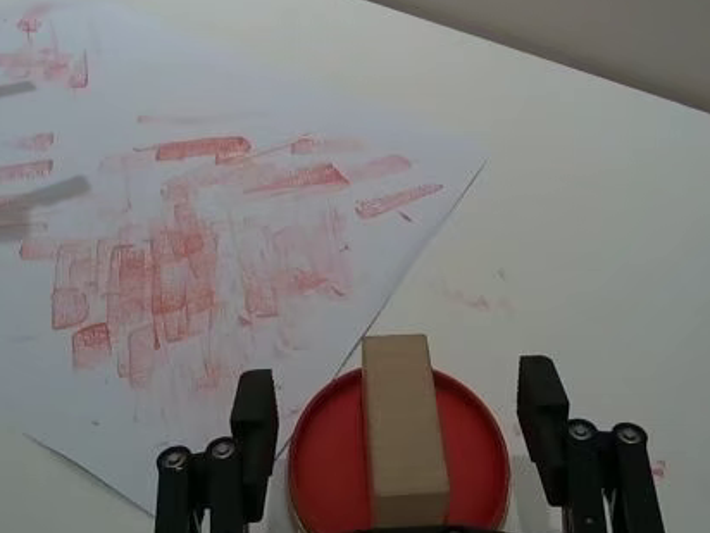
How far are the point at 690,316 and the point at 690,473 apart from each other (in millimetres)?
68

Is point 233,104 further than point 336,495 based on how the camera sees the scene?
Yes

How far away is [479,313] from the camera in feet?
0.846

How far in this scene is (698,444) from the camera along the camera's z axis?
0.225 m

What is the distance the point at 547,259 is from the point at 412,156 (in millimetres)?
81

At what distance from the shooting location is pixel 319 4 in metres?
0.406

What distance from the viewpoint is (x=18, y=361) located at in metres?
0.235

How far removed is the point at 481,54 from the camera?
37.6 centimetres

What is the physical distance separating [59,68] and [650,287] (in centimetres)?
30.3

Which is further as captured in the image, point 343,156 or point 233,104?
point 233,104

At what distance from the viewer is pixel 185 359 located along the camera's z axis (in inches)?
9.38

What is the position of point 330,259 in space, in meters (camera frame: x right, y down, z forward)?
(-0.010, -0.003, 0.272)

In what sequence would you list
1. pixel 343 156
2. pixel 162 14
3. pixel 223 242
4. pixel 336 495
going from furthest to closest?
pixel 162 14 > pixel 343 156 > pixel 223 242 > pixel 336 495

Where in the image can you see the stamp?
(405,426)

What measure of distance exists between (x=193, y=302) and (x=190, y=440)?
5.5 centimetres

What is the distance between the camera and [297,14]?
1.295ft

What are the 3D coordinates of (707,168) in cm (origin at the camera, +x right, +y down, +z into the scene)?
(17.1, -4.7, 31.7)

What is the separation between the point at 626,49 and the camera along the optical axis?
36.2 cm
